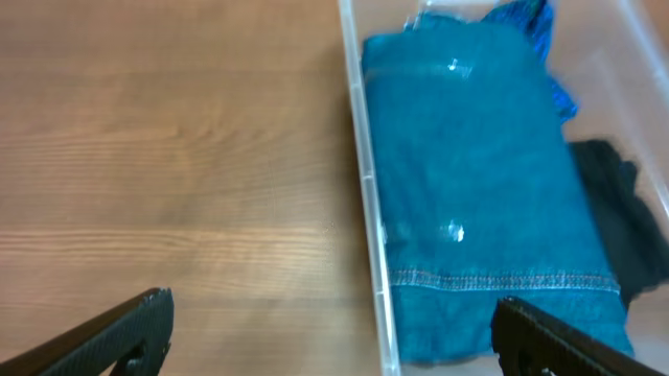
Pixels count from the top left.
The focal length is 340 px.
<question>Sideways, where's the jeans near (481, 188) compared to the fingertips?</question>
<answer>Right by 0.115 m.</answer>
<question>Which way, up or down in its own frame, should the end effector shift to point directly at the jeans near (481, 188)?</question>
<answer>Down.</answer>
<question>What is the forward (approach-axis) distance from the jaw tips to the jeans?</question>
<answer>Approximately 0.170 m.</answer>
